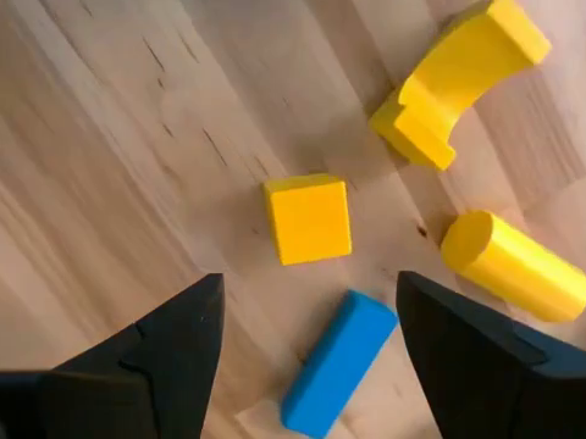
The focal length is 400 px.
need width of the yellow cylinder at pixel (514, 265)
Round it. -> I'd put it at 1 inch.
How far is it from the blue bar at pixel (340, 361) over to the yellow cylinder at pixel (514, 265)? Round it. -> Looks like 4 inches.
What size is the yellow cylinder at pixel (514, 265) along its longest edge? Round it. -> Around 3 inches, longest side.
Tell me the distance between the camera and the yellow arch at pixel (459, 79). Round it. -> Roughly 6 inches from the viewpoint.
Quick one: the yellow cube at pixel (308, 218) or the blue bar at pixel (340, 361), which is farther out from the camera? -> The blue bar is the farther one.
